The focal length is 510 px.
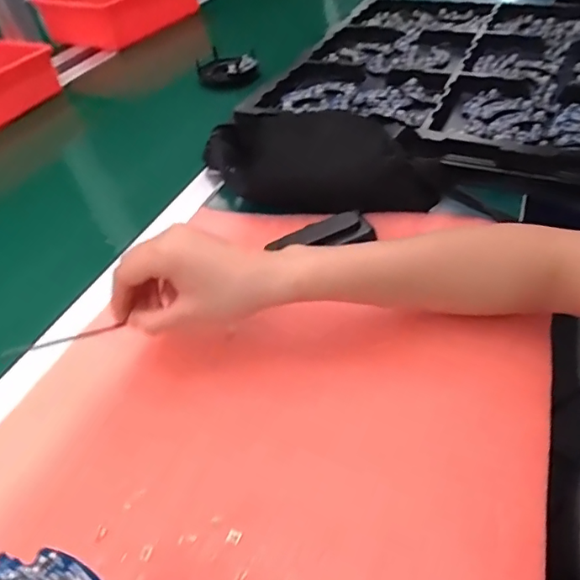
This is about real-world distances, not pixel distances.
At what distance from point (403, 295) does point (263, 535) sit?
191 mm

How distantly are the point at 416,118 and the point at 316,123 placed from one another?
0.585 ft

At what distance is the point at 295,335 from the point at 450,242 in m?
0.139

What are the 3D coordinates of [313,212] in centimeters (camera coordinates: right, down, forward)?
(2.7, -8.6, 55.6)

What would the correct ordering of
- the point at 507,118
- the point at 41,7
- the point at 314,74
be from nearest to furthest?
the point at 507,118 → the point at 314,74 → the point at 41,7

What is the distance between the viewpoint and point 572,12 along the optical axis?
0.891m

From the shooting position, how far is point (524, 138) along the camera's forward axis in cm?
59.4

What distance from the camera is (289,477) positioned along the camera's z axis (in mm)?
340

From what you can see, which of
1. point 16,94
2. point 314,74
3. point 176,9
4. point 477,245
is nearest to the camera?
point 477,245

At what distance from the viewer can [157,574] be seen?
0.310 m

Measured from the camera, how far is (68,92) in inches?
41.20

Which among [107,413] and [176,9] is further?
[176,9]

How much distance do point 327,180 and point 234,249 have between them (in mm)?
196

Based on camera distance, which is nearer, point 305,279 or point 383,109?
point 305,279

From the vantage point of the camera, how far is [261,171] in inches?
21.94

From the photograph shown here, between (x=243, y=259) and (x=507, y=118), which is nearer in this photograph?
(x=243, y=259)

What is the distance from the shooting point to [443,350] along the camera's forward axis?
0.386 meters

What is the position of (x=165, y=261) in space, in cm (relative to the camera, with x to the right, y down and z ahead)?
(-8.5, -2.0, 35.9)

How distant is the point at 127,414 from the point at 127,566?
0.101 metres

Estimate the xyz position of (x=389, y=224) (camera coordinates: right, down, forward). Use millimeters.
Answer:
(104, -68, 518)

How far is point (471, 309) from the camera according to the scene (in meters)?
0.390

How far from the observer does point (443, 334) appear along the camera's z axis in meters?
0.393

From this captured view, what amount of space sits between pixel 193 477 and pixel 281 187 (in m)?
0.325
